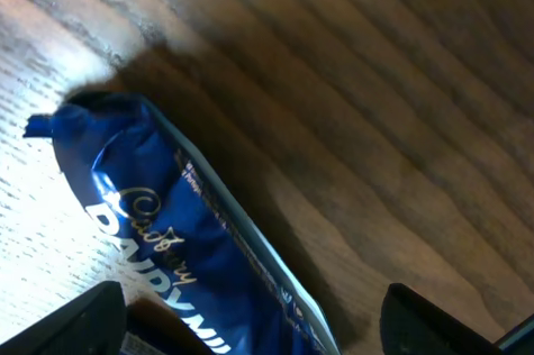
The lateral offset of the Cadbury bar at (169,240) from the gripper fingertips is 20 millimeters left.
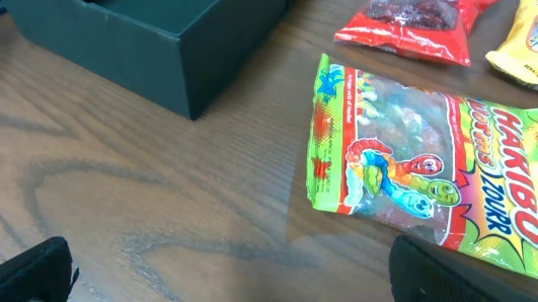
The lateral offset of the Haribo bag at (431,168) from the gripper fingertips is 132 millimeters right.
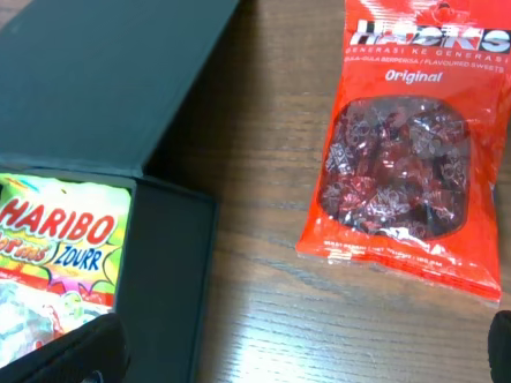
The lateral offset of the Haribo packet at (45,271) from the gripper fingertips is 176 millimeters left.
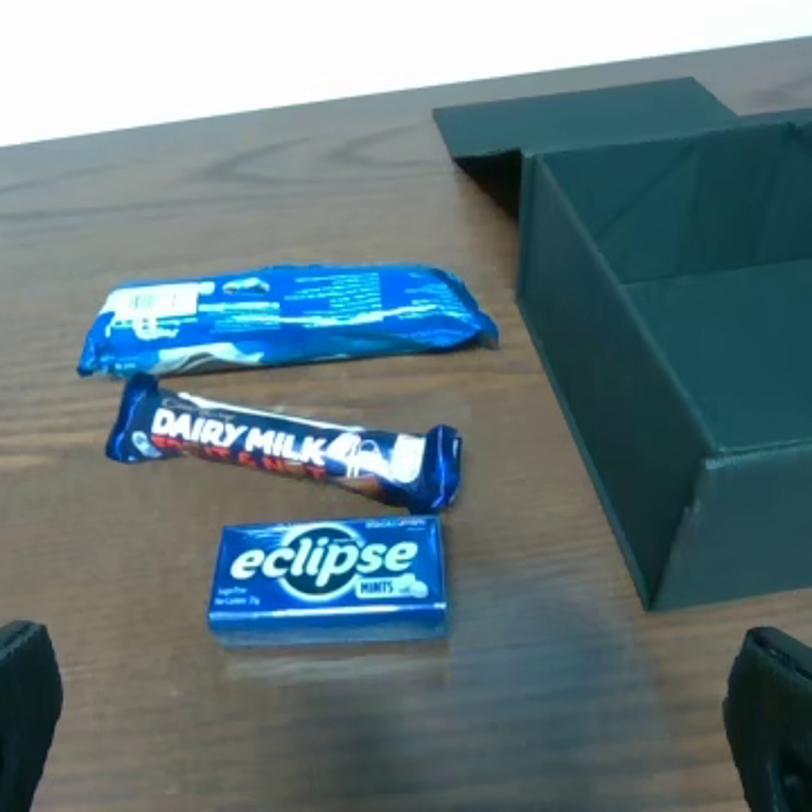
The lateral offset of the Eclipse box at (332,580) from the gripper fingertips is 17 millimeters left.
